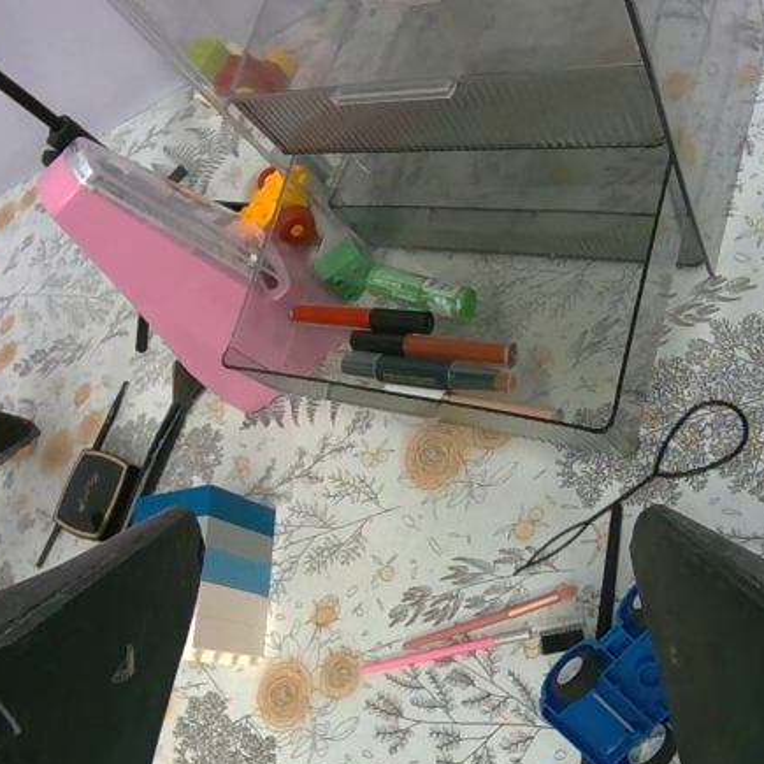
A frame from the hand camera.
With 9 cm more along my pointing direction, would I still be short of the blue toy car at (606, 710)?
No.
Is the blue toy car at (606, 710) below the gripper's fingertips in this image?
Yes.
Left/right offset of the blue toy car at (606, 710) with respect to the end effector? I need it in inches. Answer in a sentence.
For the fingers to line up with the blue toy car at (606, 710), the hand should shift 3.3 in right.
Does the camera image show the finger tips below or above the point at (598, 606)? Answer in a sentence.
In the camera image, the finger tips are above the point at (598, 606).
